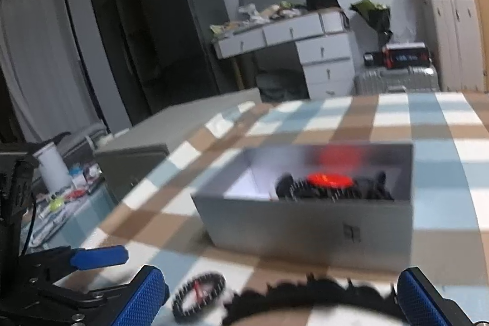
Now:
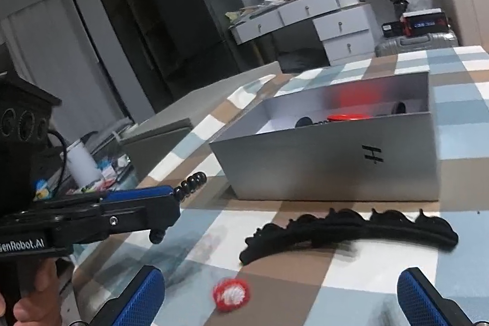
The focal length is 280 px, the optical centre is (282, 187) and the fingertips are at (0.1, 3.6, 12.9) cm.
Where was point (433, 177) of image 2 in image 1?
[406, 252]
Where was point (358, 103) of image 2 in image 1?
[340, 163]
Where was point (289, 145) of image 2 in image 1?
[272, 213]
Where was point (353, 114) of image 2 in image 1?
[334, 175]
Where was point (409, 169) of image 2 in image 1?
[385, 248]
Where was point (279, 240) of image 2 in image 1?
[258, 306]
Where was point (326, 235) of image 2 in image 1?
[303, 303]
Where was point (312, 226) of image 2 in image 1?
[290, 295]
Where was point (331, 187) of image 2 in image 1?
[309, 251]
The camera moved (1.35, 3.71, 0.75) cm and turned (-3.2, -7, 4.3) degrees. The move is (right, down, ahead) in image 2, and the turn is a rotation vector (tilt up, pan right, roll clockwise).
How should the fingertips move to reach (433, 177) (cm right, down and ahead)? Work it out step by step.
Same point in image 1: (406, 252)
Lens distortion: too large to triangulate
Estimated depth: about 16.0 cm
Right of the camera: about 9.6 cm
Down from the camera: about -0.7 cm
From the fingertips = (right, down, depth) - fingertips = (9.6, -0.7, 16.0) - (0.1, 3.6, 12.9) = (9.5, -4.3, 3.1) cm
Is that point where the fingertips would close? no
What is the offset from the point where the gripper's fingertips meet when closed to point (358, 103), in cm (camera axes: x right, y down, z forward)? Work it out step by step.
Same point in image 1: (340, 163)
Lens distortion: too large to triangulate
Estimated depth: about 25.1 cm
Right of the camera: about 7.3 cm
Down from the camera: about -8.0 cm
From the fingertips = (right, down, depth) - fingertips = (7.3, -8.0, 25.1) - (0.1, 3.6, 12.9) = (7.2, -11.6, 12.2) cm
Is that point where the fingertips would close? no
